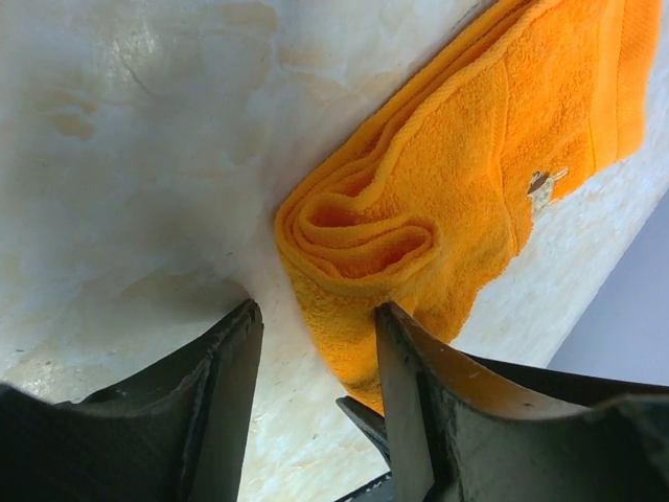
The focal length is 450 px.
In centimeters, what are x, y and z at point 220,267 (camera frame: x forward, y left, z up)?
(13.0, 3.3, -0.5)

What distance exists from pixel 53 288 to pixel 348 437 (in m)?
0.217

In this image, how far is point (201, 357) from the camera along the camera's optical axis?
0.092 m

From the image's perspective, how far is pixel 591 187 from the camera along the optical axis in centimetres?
35.3

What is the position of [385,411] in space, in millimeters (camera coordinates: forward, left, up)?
(122, -13, -43)

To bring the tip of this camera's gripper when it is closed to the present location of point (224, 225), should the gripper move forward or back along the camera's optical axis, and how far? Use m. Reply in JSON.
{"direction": "back", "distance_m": 0.026}

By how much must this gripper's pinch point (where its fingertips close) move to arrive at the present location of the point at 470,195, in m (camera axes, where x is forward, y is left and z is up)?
(0.025, -0.059, 0.041)

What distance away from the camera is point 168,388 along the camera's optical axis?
0.076 metres

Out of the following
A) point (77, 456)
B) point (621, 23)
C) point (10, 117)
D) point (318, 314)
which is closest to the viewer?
point (77, 456)

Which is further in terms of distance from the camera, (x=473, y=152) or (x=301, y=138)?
(x=473, y=152)

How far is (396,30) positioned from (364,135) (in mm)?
31

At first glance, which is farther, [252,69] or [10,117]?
[252,69]

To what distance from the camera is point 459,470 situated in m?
0.064

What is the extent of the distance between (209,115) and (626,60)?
0.204 meters

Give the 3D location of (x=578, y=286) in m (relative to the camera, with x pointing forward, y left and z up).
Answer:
(0.527, -0.279, -0.040)

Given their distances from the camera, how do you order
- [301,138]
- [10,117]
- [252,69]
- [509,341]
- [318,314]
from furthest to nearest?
[509,341], [318,314], [301,138], [252,69], [10,117]

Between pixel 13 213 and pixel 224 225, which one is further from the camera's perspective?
pixel 224 225

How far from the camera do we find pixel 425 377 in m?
0.085

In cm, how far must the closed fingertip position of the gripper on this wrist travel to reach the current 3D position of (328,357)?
2.8

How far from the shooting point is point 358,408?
0.596 feet

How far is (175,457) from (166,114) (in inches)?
2.75

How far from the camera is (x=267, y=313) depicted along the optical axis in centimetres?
15.7

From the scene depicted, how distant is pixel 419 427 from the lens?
8.5 centimetres

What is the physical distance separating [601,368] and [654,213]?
9.49 inches

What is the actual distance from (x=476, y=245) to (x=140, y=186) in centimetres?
14.1

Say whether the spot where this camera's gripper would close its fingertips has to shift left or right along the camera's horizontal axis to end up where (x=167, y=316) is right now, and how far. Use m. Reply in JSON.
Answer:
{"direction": "left", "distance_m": 0.040}

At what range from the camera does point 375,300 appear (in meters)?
0.149
